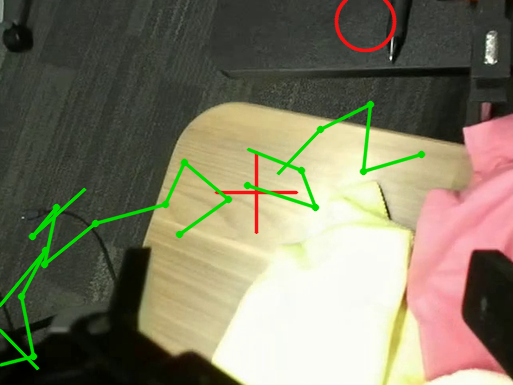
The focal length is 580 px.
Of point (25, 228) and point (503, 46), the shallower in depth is point (503, 46).
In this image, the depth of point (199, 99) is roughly 1.30m.
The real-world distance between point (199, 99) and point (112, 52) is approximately 0.28m.
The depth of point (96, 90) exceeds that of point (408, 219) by 0.99m.
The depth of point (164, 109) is 1.33m.
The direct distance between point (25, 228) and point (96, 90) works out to 0.38m.
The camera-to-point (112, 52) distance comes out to 1.40m.
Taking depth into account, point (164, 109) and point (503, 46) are 1.06m apart.
